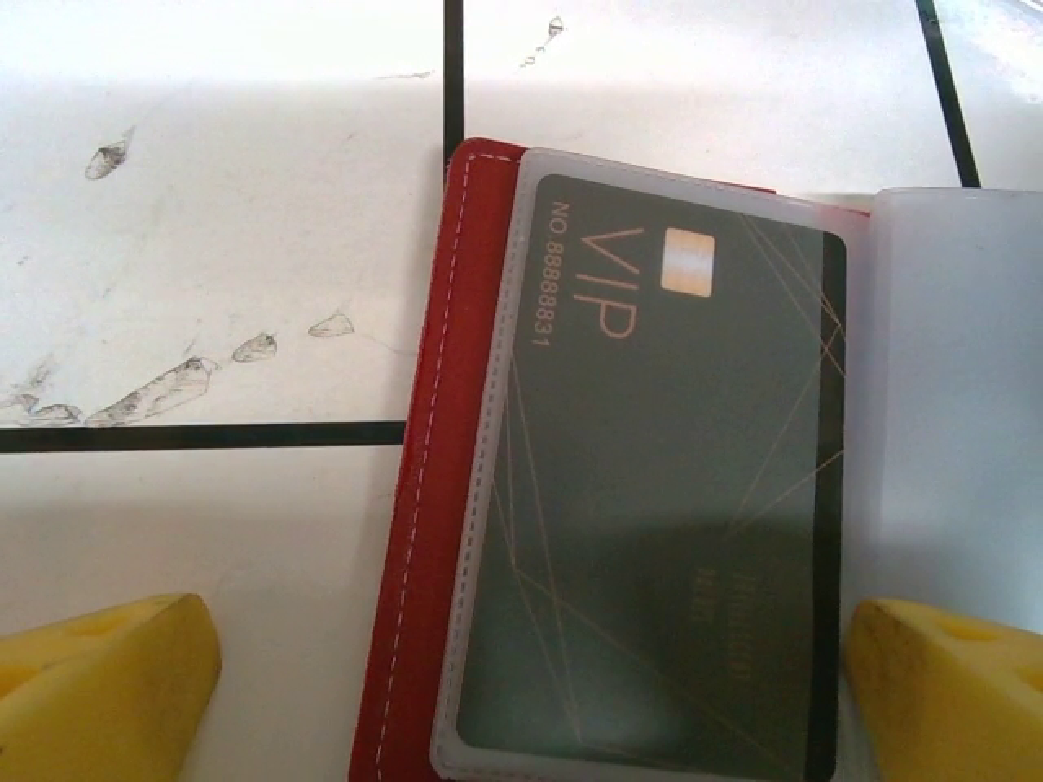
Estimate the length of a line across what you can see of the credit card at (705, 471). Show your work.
Real span ≈ 5.5 cm
Edges: (477, 465), (840, 476)
Span in the image = √((840 - 477)² + (476 - 465)²) = 363 px
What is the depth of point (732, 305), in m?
0.10
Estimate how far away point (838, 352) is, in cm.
10.2
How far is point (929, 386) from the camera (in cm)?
10.0
